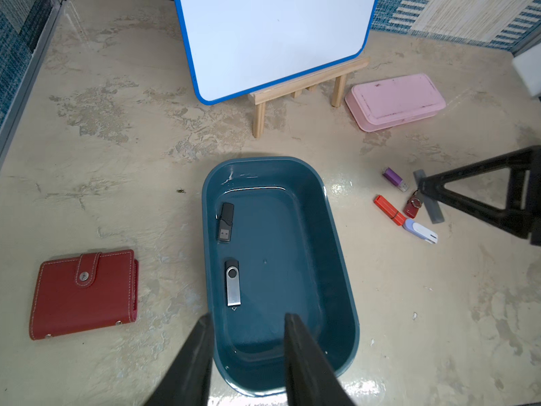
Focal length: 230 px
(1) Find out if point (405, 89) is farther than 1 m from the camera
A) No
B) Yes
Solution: A
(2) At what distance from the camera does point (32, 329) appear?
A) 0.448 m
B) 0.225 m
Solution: B
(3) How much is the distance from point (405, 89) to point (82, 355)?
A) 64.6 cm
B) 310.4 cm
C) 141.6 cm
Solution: A
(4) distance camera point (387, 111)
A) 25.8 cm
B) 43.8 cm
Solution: B
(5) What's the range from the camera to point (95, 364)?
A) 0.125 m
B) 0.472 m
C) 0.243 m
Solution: C
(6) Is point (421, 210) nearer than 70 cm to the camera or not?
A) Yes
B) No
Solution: A
